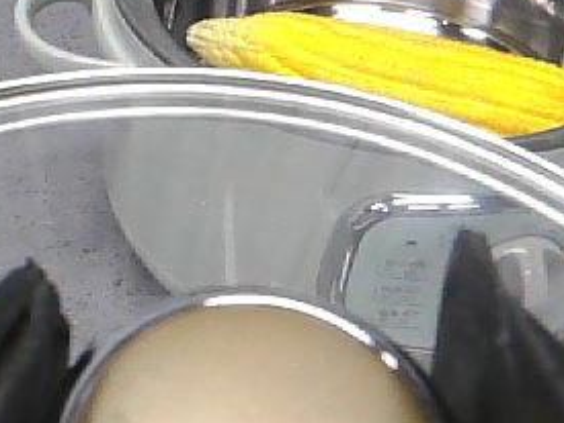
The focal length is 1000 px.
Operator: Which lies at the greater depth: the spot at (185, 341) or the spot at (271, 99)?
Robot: The spot at (271, 99).
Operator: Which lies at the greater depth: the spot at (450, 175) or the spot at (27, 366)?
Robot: The spot at (450, 175).
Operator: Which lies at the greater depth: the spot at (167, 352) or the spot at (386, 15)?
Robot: The spot at (386, 15).
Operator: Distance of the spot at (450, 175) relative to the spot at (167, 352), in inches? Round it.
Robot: Approximately 4 in.
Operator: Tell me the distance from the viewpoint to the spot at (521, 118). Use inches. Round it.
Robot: Approximately 16 in.
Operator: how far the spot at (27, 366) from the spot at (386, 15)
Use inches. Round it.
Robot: Approximately 17 in.
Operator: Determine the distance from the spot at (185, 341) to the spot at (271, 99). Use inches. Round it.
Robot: Approximately 4 in.
